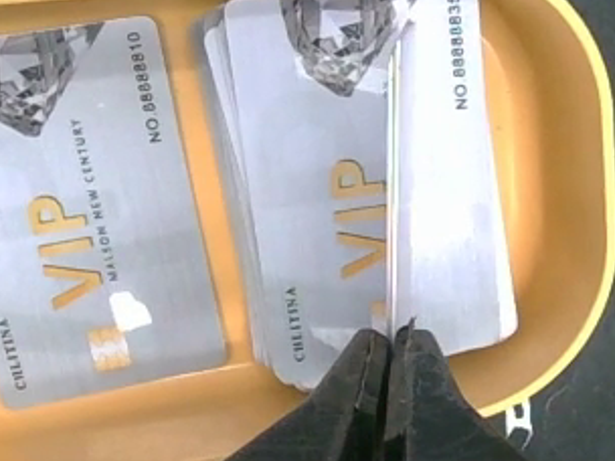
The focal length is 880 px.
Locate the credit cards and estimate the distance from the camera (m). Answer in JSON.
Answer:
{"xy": [61, 207], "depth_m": 0.209}

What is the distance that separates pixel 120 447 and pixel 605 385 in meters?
0.13

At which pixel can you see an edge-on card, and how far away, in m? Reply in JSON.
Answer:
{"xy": [395, 156], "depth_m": 0.183}

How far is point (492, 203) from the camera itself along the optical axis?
0.630 ft

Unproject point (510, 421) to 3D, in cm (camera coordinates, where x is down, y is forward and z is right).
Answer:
(5.4, 24.3, 5.8)

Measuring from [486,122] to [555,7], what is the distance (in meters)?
0.03

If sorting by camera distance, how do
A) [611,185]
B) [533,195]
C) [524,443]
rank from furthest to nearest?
[524,443] > [533,195] > [611,185]

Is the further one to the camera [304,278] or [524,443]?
[524,443]

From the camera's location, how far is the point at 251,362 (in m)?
0.22

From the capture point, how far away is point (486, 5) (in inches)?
7.44

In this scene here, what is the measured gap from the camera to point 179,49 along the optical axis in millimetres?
204

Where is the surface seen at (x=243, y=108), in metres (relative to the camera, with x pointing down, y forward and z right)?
(-0.025, 0.187, -0.012)

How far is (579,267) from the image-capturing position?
7.68 inches

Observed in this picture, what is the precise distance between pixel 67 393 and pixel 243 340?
0.04m

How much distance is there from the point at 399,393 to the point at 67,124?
0.12 metres

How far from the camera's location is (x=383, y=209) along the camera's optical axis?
7.57 inches

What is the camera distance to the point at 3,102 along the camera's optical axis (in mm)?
202

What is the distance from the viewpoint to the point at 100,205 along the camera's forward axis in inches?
8.26

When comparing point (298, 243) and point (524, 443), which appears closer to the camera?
point (298, 243)
